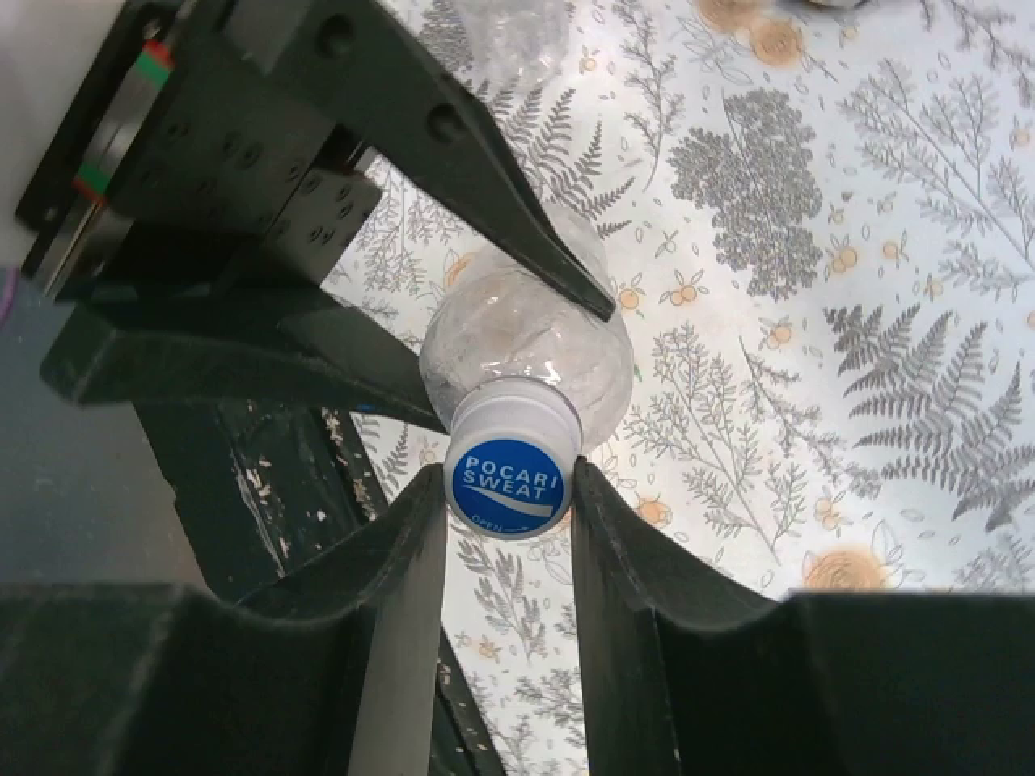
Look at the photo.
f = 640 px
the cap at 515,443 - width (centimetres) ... 2.7
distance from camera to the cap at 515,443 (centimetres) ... 13.4
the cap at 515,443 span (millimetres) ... 38
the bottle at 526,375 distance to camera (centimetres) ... 16.0
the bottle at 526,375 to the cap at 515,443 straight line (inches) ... 1.2
